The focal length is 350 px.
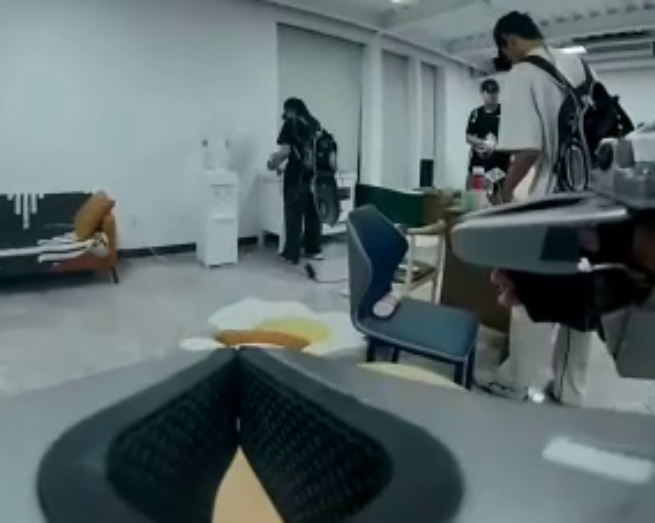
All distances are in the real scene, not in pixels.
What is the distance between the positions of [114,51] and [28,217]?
168.5cm

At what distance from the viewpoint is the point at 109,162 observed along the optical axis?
8.533 ft

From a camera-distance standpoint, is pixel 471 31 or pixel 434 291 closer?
pixel 434 291

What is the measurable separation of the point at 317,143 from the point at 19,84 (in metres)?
2.693

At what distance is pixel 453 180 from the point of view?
608.6cm

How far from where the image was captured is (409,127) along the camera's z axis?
5.330 metres

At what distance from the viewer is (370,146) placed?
15.587 feet

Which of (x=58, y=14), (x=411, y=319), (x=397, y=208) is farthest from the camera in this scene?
(x=397, y=208)

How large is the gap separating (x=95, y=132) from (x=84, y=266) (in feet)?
4.131

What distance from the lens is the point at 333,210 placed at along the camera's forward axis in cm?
332.6

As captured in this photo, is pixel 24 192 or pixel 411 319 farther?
pixel 24 192

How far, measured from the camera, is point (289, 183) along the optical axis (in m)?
3.135

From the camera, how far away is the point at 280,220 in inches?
141.88

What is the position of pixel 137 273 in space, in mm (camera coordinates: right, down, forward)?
(-1564, 149, 2647)

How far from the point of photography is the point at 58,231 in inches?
87.19

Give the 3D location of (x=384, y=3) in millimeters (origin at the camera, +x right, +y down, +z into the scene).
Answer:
(866, -3152, 3669)

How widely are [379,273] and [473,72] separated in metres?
6.306

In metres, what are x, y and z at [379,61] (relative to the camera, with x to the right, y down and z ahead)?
(0.845, -2.778, 4.465)

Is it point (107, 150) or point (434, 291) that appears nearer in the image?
point (434, 291)

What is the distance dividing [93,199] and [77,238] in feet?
1.187

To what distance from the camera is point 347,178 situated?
3.887 m

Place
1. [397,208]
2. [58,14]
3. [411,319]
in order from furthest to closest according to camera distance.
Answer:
[397,208], [58,14], [411,319]

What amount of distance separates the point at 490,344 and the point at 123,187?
307.5 cm
